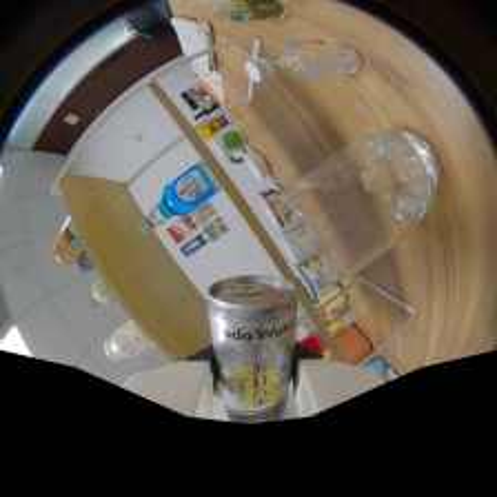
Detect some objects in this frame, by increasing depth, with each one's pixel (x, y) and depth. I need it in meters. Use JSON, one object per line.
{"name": "clear plastic bottle", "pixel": [376, 189], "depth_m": 0.075}
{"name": "blue bottle", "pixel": [196, 185], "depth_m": 0.173}
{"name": "clear plastic bottle", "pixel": [127, 342], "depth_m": 0.207}
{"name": "brown box", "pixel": [351, 342], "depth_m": 0.626}

